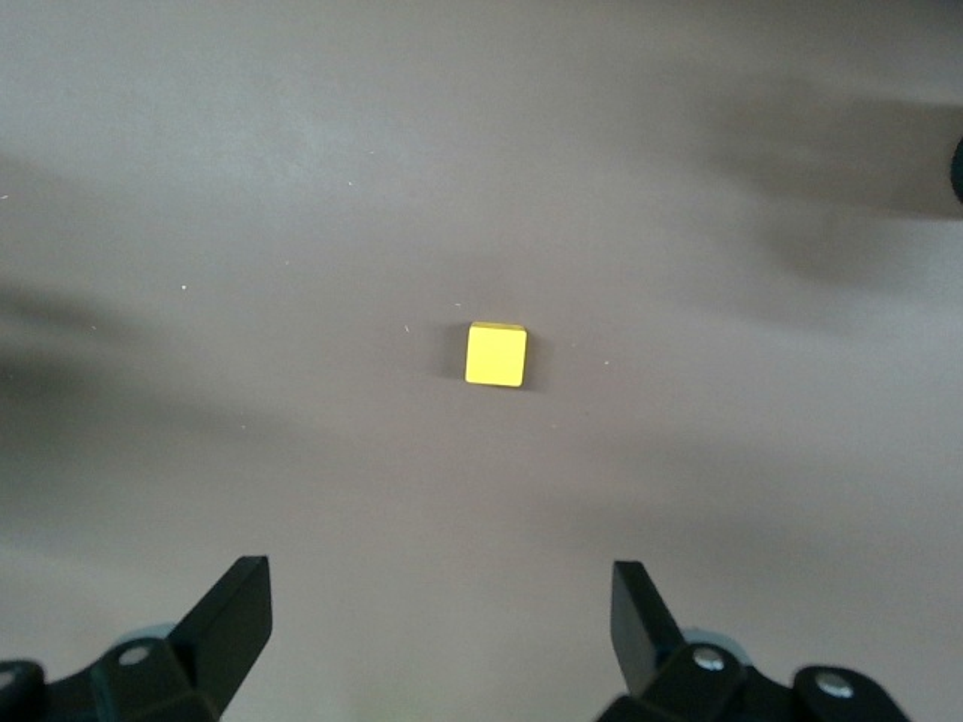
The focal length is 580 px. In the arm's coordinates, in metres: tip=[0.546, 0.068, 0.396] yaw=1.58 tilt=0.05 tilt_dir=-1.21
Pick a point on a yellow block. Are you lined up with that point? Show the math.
Yellow block: at (495, 357)
Going straight down, the gripper lands at: (489, 377)
Error right in the picture ≈ 0.005 m
Error up in the picture ≈ 0.017 m
Picture right, in the arm's axes = (cos(yaw), sin(yaw)) = (cos(1.58), sin(1.58)) = (-0.009, 1.000)
Picture up, in the arm's axes = (-sin(yaw), cos(yaw)) = (-1.000, -0.009)
Move = error right × picture right + error up × picture up = 0.005 × (-0.009, 1.000) + 0.017 × (-1.000, -0.009) = (-0.017, 0.005) m
New position = tip + move = (0.546, 0.068) + (-0.017, 0.005) = (0.529, 0.073) m
Distance to move = √((-0.017)² + 0.005²) = 0.018 m
Lined up (within 0.02 m)? 0.018 < 0.02, so yes
